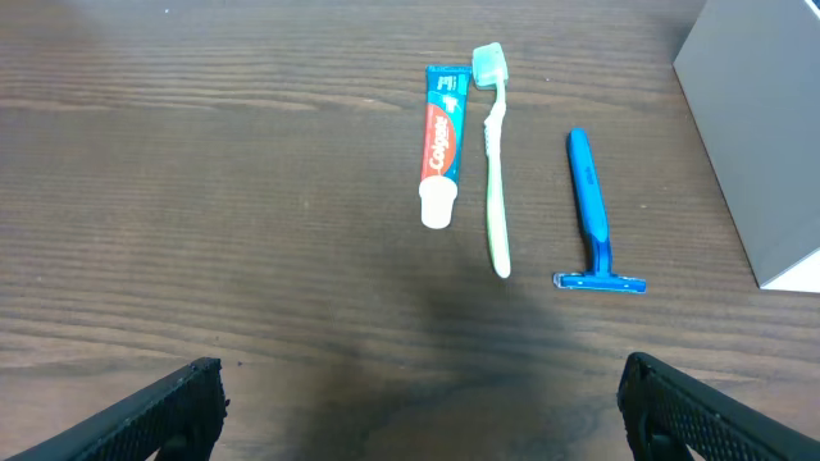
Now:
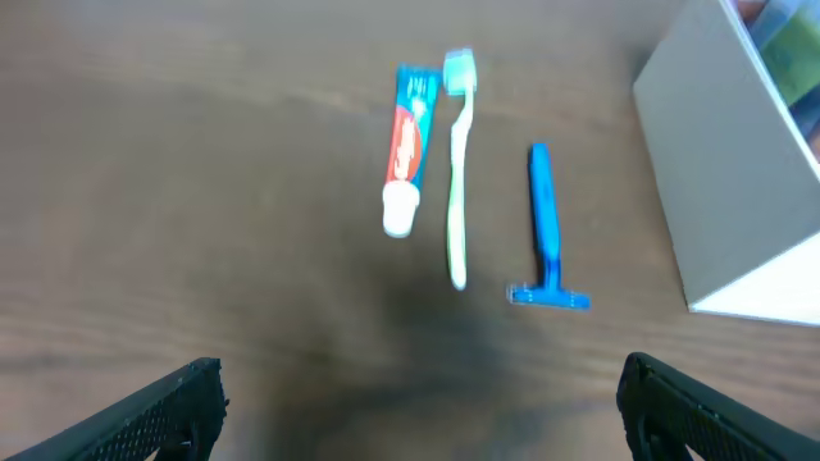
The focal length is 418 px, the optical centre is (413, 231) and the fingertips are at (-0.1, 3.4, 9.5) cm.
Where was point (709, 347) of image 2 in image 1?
[783, 326]
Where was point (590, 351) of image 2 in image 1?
[648, 336]
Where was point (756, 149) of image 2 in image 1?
out of view
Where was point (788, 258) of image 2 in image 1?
out of view
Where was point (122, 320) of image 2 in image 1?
[169, 321]
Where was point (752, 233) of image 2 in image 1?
out of view
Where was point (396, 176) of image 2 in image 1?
[432, 171]
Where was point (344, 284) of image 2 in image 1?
[384, 279]
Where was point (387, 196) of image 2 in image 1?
[423, 191]
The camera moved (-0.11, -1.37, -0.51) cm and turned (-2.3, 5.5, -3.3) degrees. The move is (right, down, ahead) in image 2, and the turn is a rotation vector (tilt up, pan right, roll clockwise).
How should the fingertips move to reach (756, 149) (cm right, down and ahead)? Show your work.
Same point in image 1: out of view, so can't triangulate
Depth by eye ~ 19.4 cm
Right of the camera ~ 16.2 cm
Down from the camera ~ -3.9 cm
Offset = (right, down, depth) - fingertips = (16.2, -3.9, 19.4) - (-0.1, 3.4, 9.5) = (16.3, -7.3, 9.9) cm
Would the fingertips close on that exact spot? no
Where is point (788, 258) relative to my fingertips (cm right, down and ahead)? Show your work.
Same point in image 1: out of view, so can't triangulate
Depth by eye ~ 17.6 cm
Right of the camera ~ 16.1 cm
Down from the camera ~ 1.2 cm
Offset = (right, down, depth) - fingertips = (16.1, 1.2, 17.6) - (-0.1, 3.4, 9.5) = (16.2, -2.2, 8.1) cm
Would the fingertips close on that exact spot? no
